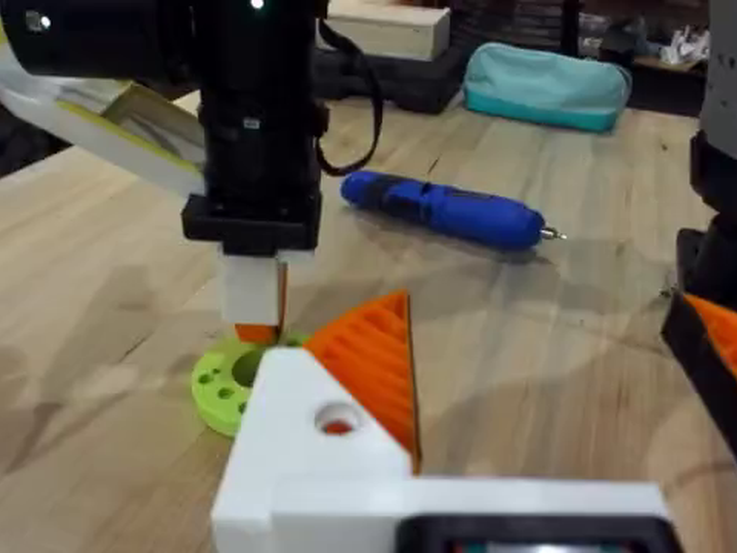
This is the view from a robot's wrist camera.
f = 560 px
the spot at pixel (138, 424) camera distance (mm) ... 352
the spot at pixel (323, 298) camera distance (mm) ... 456
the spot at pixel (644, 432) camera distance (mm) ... 342
